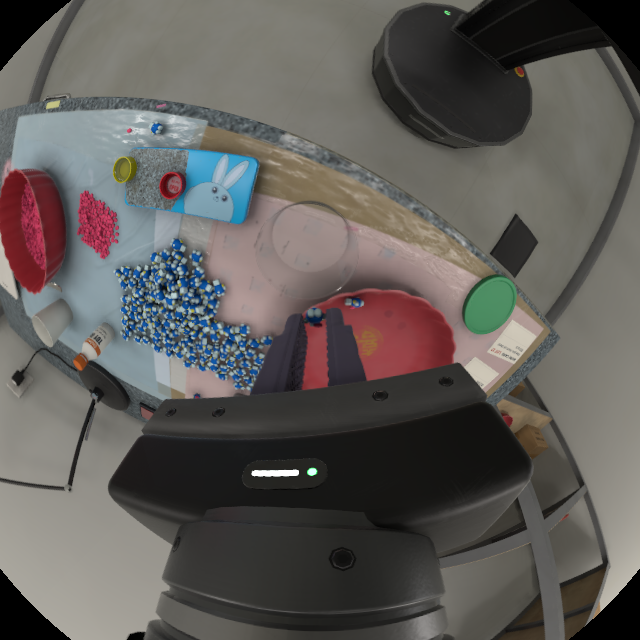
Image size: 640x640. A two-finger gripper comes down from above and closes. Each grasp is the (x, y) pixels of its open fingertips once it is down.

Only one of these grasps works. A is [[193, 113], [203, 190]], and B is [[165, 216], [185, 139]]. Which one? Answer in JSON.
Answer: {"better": "B", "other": "finger_hits_object"}

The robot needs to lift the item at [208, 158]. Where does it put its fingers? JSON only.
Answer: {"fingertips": [[176, 219], [188, 139]]}

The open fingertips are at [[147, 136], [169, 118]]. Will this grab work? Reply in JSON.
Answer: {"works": true}

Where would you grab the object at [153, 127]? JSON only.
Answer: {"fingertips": [[149, 137], [166, 118]]}

